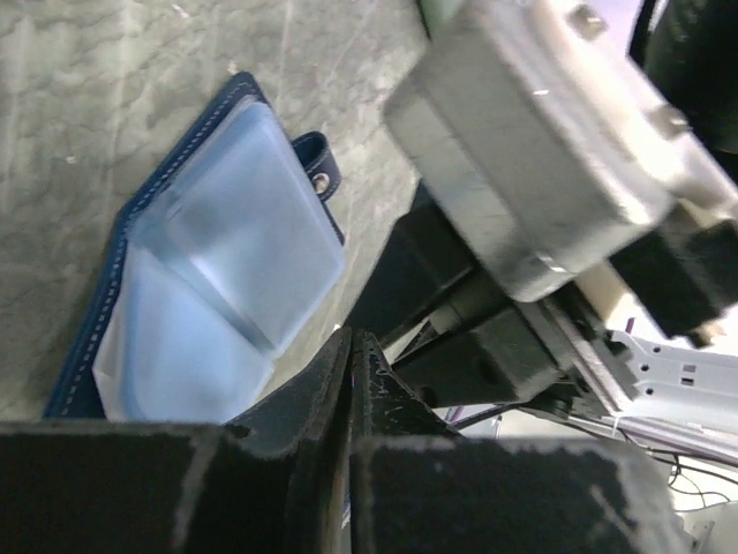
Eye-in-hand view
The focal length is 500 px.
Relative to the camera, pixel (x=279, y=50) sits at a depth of 21.3 cm.
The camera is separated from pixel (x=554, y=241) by 7.3 cm.
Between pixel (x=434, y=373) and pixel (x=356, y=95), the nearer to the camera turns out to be pixel (x=434, y=373).
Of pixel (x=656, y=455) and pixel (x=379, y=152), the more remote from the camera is pixel (x=656, y=455).
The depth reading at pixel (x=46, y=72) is 13.4 cm.
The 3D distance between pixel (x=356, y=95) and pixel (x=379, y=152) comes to 4.6 cm.
